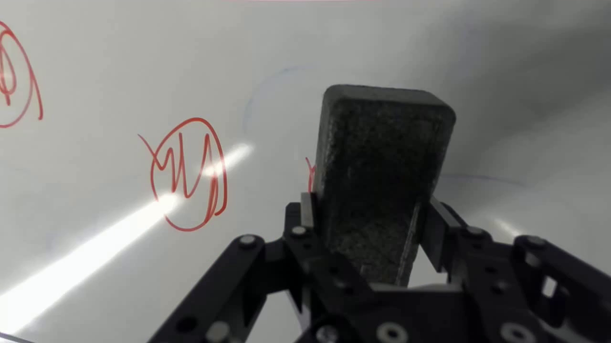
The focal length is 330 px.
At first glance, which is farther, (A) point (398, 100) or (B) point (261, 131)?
(B) point (261, 131)

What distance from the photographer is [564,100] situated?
20.6 centimetres

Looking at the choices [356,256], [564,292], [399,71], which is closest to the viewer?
[564,292]

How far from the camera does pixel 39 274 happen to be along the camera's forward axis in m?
0.299

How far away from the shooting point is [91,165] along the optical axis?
0.260 metres

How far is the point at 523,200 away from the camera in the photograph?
0.746ft

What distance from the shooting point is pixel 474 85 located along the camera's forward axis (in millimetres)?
212

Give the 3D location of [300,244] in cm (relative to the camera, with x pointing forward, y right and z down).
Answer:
(11.6, 0.0, 2.6)

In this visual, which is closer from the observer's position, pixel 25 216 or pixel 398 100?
pixel 398 100

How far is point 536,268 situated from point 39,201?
34.2 cm

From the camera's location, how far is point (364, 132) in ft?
0.439

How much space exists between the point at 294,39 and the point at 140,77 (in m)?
0.116

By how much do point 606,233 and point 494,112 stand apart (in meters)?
0.116

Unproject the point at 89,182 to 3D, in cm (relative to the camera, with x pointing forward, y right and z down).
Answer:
(26.5, -17.0, 0.9)

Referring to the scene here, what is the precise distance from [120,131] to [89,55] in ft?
0.186

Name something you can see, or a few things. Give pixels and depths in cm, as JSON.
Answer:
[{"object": "dark block-shaped eraser", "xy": [382, 156], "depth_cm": 13.8}, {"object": "scribbled circle", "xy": [188, 176], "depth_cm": 25.3}]

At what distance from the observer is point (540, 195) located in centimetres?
22.5

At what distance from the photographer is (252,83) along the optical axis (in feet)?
0.752
